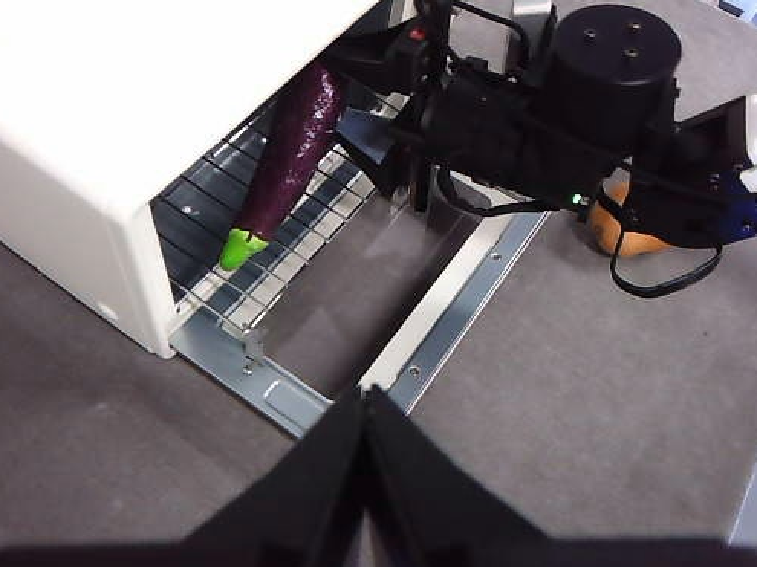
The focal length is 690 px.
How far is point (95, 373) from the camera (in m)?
0.499
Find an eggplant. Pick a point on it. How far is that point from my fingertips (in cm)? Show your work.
Where the fingertips would meet: pixel (368, 435), depth ≈ 12.3 cm
Eggplant: pixel (309, 103), depth ≈ 46.4 cm
Ahead = object depth - fingertip depth = 46.4 - 12.3 = 34.1 cm
Right of the fingertips ≈ -3.7 cm
Down from the fingertips ≈ -14.0 cm
Distance = sqrt(ahead^2 + right^2 + down^2) = sqrt(34.1^2 + (-3.7)^2 + (-14.0)^2) = 37.0 cm
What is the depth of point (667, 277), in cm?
59.6
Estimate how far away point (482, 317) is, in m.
0.559
